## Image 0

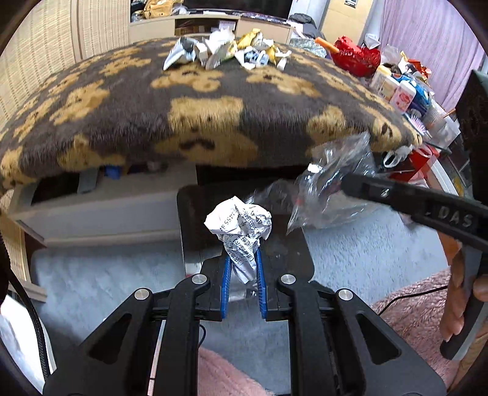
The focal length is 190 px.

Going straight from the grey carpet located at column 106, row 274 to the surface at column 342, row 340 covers 560 millimeters.
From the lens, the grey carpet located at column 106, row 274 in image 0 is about 382 millimeters away.
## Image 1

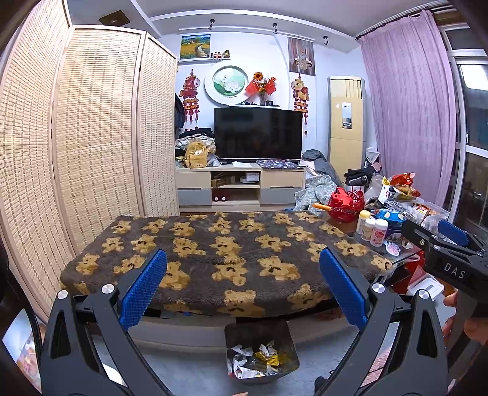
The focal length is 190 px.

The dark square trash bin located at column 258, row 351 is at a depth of 498 millimeters.
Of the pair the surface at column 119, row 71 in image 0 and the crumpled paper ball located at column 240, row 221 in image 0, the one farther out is the surface at column 119, row 71 in image 0.
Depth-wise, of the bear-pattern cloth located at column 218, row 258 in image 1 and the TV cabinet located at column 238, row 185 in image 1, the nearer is the bear-pattern cloth.
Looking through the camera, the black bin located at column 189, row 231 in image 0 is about 266 millimeters away.
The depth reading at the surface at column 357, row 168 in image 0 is 145 millimeters.
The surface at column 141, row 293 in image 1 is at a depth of 79 millimeters.
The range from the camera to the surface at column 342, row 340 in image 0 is 45 millimeters.
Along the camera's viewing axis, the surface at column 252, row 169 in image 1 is 1898 millimeters out.
